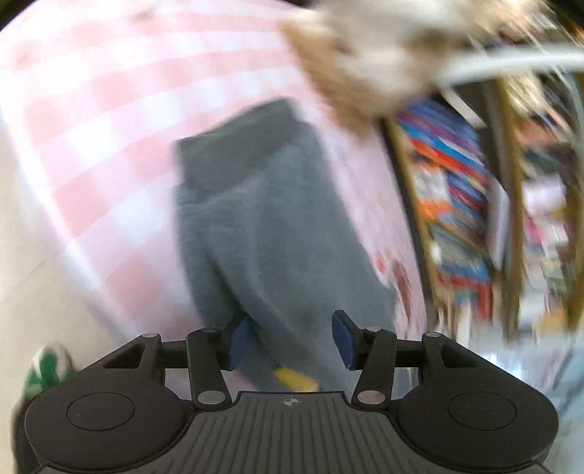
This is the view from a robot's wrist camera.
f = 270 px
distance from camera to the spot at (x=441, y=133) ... 0.553 meters.
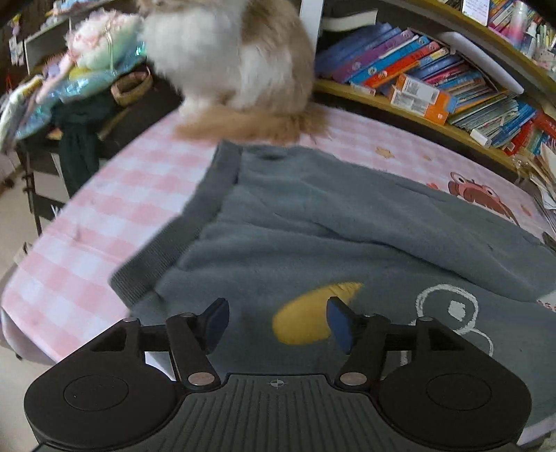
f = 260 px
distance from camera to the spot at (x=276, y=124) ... 0.373 meters.
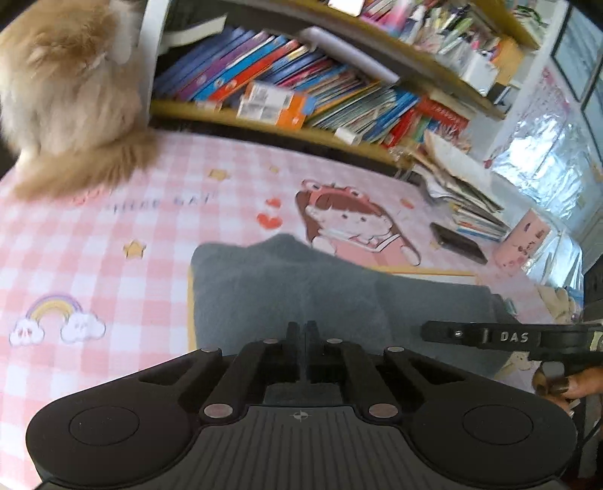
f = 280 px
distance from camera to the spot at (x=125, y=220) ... 0.283 meters.
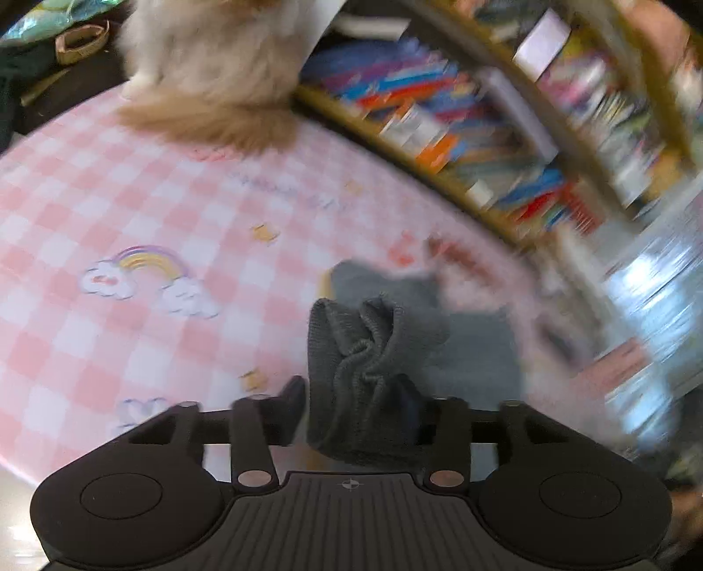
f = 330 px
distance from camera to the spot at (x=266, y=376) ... 0.209 meters.
